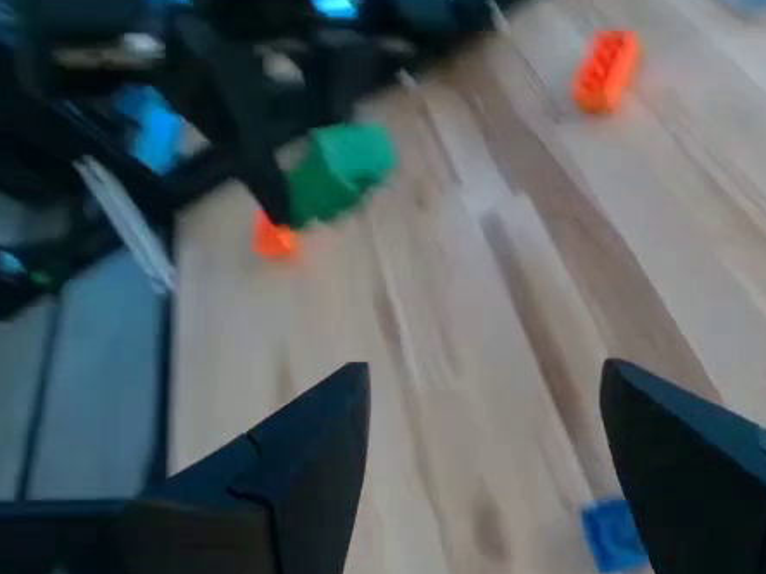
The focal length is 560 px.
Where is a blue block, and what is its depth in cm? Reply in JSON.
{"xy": [609, 530], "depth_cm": 28.3}
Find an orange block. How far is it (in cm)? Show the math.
Position in the image: (606, 71)
Edge pixels: (587, 110), (624, 31)
Span in pixels = √((624 - 587)² + (110 - 31)²) = 87 px
Actual span ≈ 7.2 cm
Distance = focal length × actual span / span in pixels = 560 × 7.2 / 87 = 46.3 cm
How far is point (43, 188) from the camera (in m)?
2.800
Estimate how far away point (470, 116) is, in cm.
51.4
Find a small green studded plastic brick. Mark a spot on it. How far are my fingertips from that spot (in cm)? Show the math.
Where the fingertips would meet: at (493, 382), depth ≈ 10.9 cm
Small green studded plastic brick: at (349, 159), depth ≈ 23.5 cm
Ahead = object depth - fingertip depth = 23.5 - 10.9 = 12.6 cm
Right of the fingertips ≈ -4.8 cm
Down from the fingertips ≈ -7.2 cm
Straight-line distance = √(ahead² + right² + down²) = √(12.6² + (-4.8)² + (-7.2)²) = 15.3 cm
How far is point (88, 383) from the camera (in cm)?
57.1
